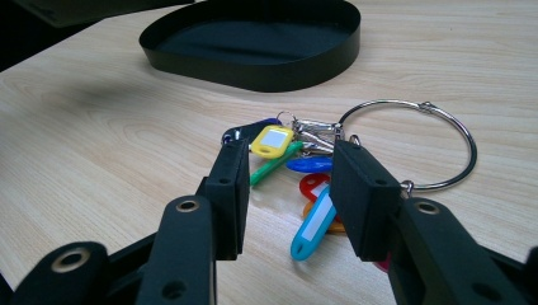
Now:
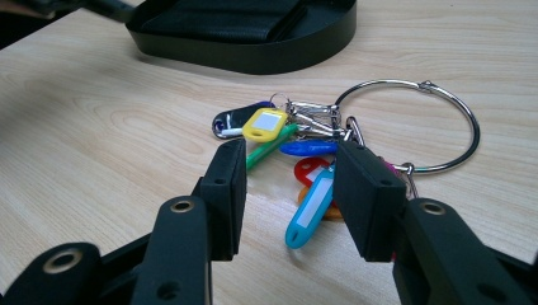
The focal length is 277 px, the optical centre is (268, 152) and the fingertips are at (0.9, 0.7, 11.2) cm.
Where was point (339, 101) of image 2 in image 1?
[342, 119]
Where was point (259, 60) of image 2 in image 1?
[267, 78]
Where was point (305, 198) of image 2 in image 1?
[309, 213]
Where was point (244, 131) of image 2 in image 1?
[252, 148]
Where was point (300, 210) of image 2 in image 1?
[305, 223]
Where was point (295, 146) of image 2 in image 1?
[300, 163]
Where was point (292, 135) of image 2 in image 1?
[298, 151]
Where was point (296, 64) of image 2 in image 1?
[302, 82]
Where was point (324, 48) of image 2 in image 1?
[329, 68]
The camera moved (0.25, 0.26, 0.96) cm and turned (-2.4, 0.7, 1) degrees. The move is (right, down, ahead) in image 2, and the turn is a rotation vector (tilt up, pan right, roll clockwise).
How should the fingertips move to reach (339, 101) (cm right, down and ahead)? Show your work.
In image 1: (342, 119)
Lens distortion: small
With the camera's turn undone = (342, 119) rotated by (2.4, -0.7, -1) degrees = (338, 106)
Shift in y = 106 − 101 = 5 px, too small to triangulate
Depth by eye ≈ 20.0 cm
Right of the camera = (x − centre x) × depth / focal length = (339 − 268) × 20.0 / 277 = 5.1 cm
Down from the camera = (y − centre y) × depth / focal length = (101 − 152) × 20.0 / 277 = -3.7 cm
From the fingertips = (right, down, depth) − fingertips = (5.1, -3.7, 20.0) − (0.9, 0.7, 11.2) = (4.2, -4.4, 8.8) cm
Between the fingers? no
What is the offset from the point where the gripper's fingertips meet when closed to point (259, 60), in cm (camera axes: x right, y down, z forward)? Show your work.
In image 1: (267, 78)
Lens distortion: small
With the camera's turn undone = (267, 78) rotated by (2.4, -0.7, -1) degrees = (262, 65)
Shift in y = 65 − 60 = 5 px, too small to triangulate
Depth by eye ≈ 24.2 cm
Right of the camera = (x − centre x) × depth / focal length = (259 − 268) × 24.2 / 277 = -0.8 cm
Down from the camera = (y − centre y) × depth / focal length = (60 − 152) × 24.2 / 277 = -8.0 cm
From the fingertips = (right, down, depth) − fingertips = (-0.8, -8.0, 24.2) − (0.9, 0.7, 11.2) = (-1.7, -8.7, 13.0) cm
Between the fingers? no
